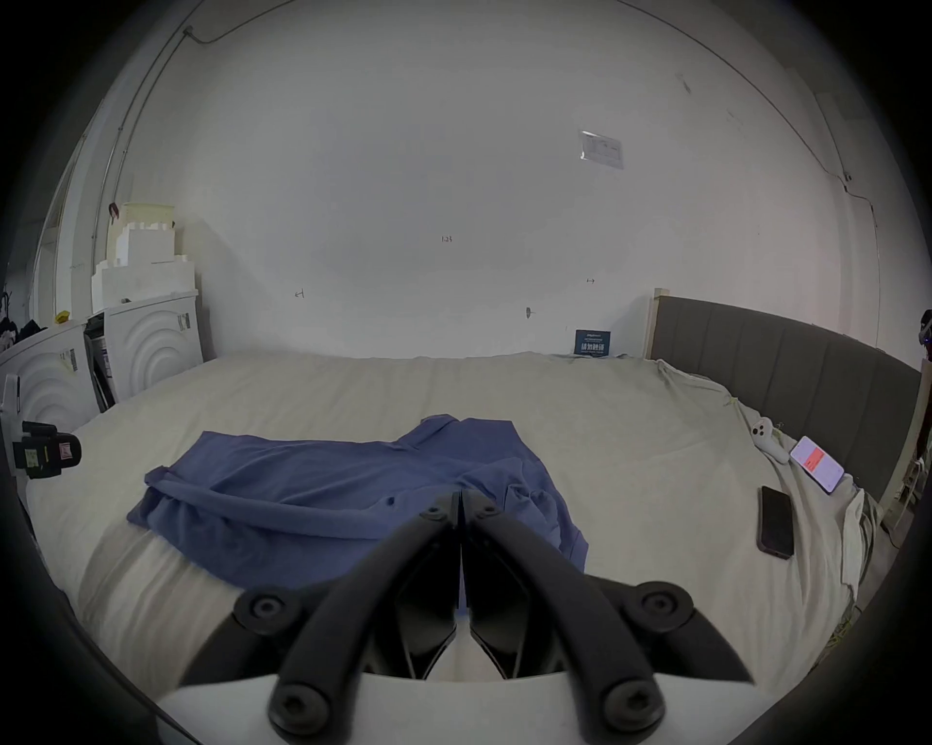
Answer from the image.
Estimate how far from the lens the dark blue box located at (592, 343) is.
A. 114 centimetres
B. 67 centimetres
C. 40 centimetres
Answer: A
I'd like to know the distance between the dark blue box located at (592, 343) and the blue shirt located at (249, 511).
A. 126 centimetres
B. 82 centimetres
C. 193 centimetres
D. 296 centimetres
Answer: A
